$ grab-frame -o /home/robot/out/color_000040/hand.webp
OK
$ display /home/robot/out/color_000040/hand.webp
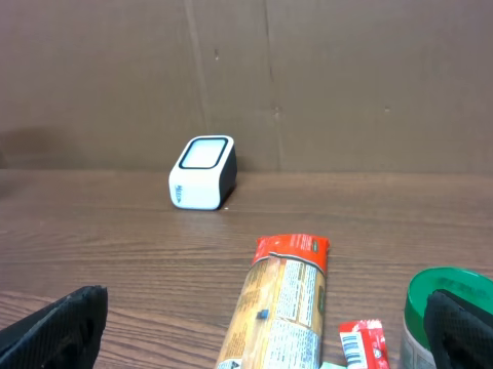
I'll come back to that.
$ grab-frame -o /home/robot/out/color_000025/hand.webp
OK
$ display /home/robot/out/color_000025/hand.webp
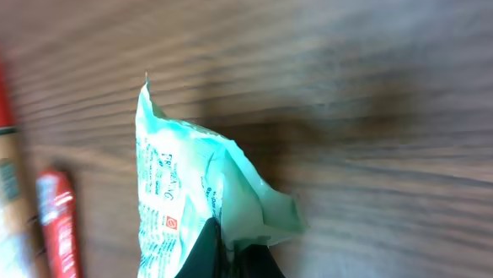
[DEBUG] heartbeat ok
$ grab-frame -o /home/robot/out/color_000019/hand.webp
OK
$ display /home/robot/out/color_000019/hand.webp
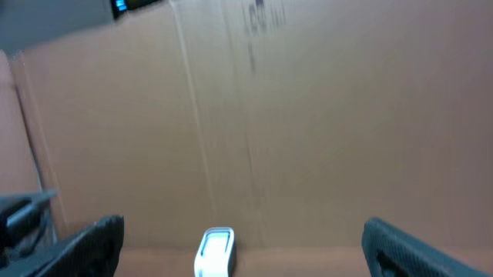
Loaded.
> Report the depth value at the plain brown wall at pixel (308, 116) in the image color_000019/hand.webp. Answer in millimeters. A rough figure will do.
646 mm
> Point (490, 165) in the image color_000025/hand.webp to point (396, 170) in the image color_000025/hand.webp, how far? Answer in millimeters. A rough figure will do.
30 mm
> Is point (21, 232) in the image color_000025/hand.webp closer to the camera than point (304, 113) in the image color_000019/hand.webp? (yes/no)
Yes
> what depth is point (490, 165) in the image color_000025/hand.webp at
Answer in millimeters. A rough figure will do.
105 mm
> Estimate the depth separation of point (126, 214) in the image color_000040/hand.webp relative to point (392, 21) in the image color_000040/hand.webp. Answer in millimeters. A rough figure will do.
91 mm
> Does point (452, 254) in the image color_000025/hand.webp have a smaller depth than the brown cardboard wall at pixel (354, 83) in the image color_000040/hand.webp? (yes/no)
Yes
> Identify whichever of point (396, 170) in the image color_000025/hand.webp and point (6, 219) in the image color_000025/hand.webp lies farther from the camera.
Point (6, 219) in the image color_000025/hand.webp
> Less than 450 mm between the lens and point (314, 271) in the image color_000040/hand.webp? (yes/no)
Yes
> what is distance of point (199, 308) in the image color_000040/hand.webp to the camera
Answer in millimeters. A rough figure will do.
353 mm
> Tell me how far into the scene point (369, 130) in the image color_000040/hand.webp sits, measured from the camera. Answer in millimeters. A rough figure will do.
562 mm
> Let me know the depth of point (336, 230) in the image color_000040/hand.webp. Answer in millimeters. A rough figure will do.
447 mm
